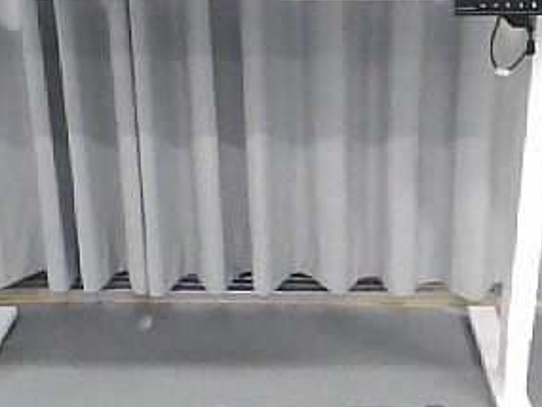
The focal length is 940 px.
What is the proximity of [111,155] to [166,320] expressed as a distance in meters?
0.385

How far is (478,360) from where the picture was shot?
1921 mm

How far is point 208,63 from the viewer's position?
196.9 cm

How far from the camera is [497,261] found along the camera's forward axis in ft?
7.051

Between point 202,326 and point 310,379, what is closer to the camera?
point 310,379

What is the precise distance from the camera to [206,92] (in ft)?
6.522

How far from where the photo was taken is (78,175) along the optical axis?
205.8cm

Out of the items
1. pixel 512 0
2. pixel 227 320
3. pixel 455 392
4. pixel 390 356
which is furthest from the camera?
pixel 227 320

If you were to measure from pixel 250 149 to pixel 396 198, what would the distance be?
1.119 ft

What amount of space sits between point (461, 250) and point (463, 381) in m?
0.360

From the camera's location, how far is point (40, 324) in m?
2.097

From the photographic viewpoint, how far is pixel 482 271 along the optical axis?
2109 millimetres

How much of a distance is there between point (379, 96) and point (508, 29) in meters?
0.518

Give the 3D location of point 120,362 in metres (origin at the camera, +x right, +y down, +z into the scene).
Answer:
(-0.306, 0.326, 1.938)

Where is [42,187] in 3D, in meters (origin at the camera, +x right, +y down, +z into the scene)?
(-0.492, -0.034, 2.074)

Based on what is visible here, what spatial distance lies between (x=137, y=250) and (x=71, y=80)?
15.82 inches

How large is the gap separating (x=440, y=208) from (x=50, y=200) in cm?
86.1

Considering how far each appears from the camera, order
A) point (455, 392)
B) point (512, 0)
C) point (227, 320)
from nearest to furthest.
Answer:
point (512, 0) → point (455, 392) → point (227, 320)

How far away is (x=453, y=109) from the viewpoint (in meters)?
2.000

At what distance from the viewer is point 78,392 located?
6.030 ft

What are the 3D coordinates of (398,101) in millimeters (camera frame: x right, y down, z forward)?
(270, -216, 1982)

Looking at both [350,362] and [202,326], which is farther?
[202,326]

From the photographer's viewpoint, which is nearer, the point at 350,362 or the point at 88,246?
the point at 350,362
